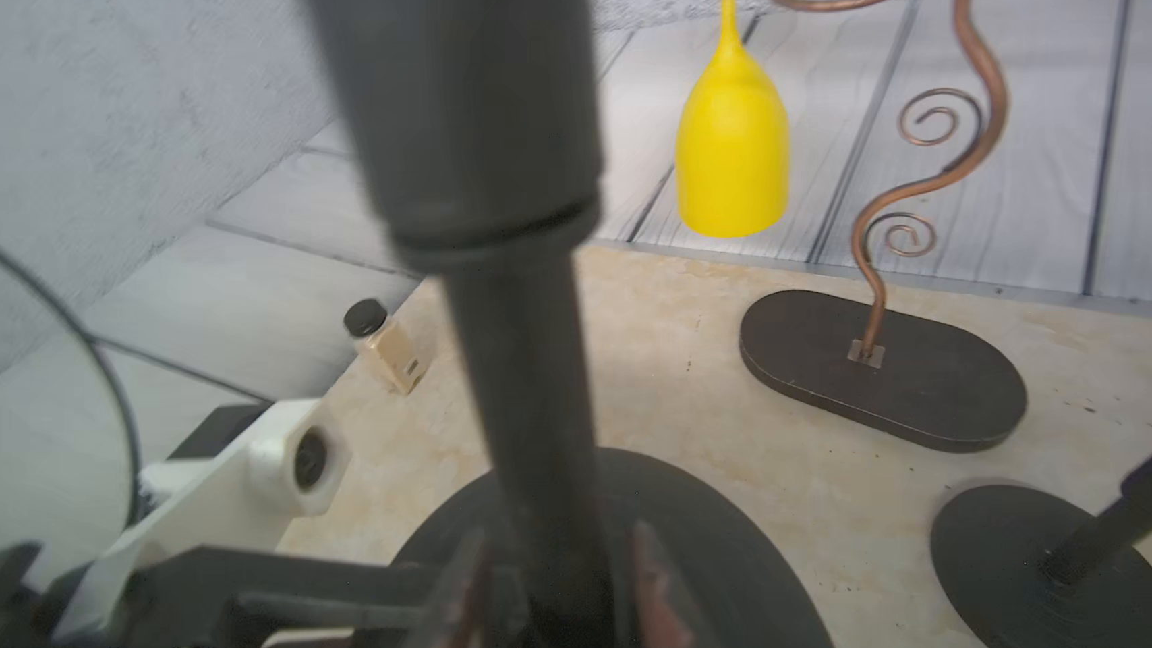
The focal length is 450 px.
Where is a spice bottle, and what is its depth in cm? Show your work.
Position in the image: (383, 343)
Opposite edges: (351, 307), (417, 383)
Span in the image = sqrt((417 - 351)^2 + (383 - 307)^2) = 101 px
Real span: about 11.0 cm
Distance = focal length * real span / span in the image = 450 * 11.0 / 101 = 49.0 cm
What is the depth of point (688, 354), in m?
0.48
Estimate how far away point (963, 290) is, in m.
0.46
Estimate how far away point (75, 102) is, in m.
0.35
